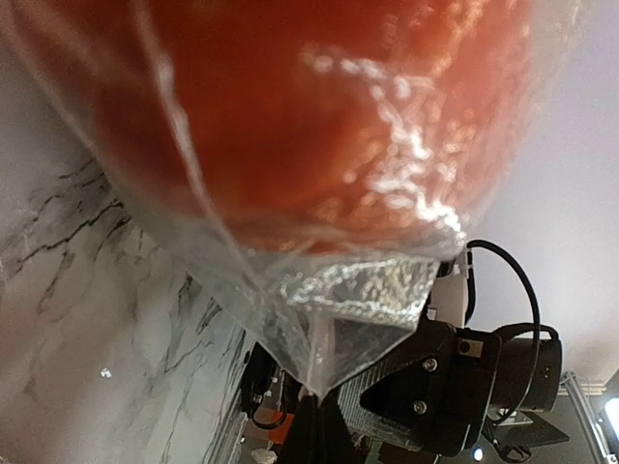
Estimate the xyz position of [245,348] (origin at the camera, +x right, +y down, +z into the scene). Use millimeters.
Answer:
(-58, 91, 259)

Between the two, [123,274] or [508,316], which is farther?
[508,316]

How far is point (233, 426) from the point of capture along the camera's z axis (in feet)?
0.84

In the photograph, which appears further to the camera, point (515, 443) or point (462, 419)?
point (515, 443)

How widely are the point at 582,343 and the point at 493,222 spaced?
1.441 ft

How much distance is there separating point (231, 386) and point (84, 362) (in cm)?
18.5

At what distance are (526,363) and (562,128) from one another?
0.41 m

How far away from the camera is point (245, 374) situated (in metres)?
0.27

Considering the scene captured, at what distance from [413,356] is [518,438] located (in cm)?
67.7

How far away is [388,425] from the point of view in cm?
11.9

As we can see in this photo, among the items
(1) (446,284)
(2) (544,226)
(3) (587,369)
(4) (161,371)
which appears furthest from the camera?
(3) (587,369)

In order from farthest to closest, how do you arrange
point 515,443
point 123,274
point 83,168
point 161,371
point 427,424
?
point 515,443
point 427,424
point 161,371
point 123,274
point 83,168

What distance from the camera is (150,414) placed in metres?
0.10

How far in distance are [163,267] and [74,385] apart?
52 mm

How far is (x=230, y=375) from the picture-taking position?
22.3 centimetres

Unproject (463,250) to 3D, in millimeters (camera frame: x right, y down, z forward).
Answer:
(85, 7, 174)

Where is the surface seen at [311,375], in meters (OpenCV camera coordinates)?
(-0.001, 0.039, 0.088)

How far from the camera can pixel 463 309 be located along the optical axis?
17.5cm

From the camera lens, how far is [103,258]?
7.0 centimetres

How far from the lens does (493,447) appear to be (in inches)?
20.02

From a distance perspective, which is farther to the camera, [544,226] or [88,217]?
[544,226]

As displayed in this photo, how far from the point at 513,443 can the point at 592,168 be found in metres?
0.56

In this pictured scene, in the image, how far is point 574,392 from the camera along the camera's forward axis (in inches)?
22.24
